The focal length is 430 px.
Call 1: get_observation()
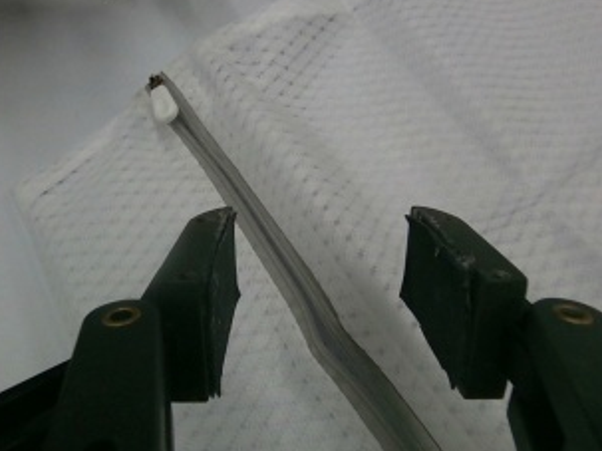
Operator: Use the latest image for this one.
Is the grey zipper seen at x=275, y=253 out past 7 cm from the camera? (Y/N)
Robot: Y.
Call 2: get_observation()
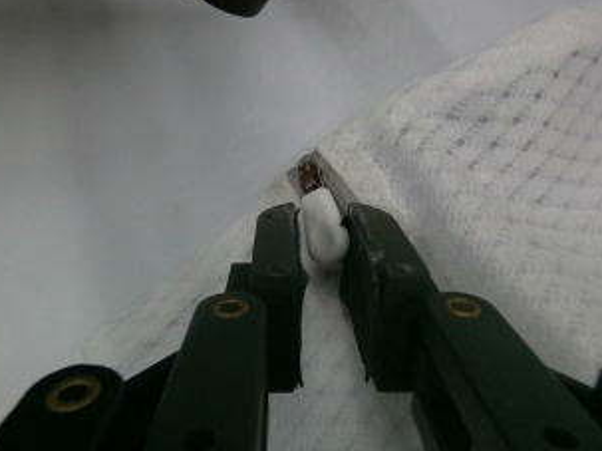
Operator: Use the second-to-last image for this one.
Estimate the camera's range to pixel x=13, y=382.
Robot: 15.1 cm.
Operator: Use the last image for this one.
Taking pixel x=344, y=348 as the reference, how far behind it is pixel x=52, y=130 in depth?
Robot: 5.5 cm.
